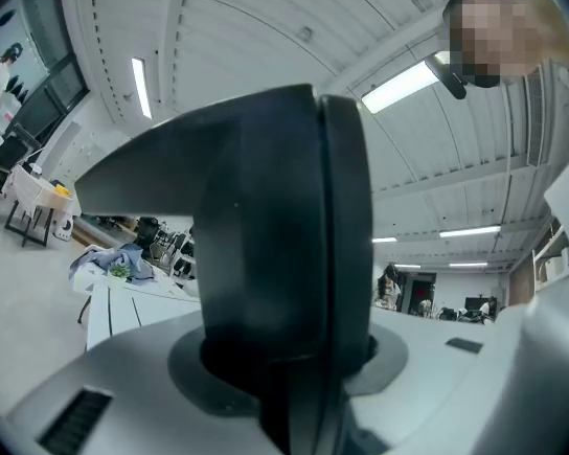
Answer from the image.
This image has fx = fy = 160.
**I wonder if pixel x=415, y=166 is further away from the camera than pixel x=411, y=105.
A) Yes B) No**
A

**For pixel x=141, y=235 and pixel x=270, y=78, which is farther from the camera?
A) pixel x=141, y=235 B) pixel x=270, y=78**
A

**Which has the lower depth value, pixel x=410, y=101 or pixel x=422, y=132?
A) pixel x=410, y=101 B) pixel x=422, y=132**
A

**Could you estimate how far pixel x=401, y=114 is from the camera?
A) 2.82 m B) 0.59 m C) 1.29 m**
C

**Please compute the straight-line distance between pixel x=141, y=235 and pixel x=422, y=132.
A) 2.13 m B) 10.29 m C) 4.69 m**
C

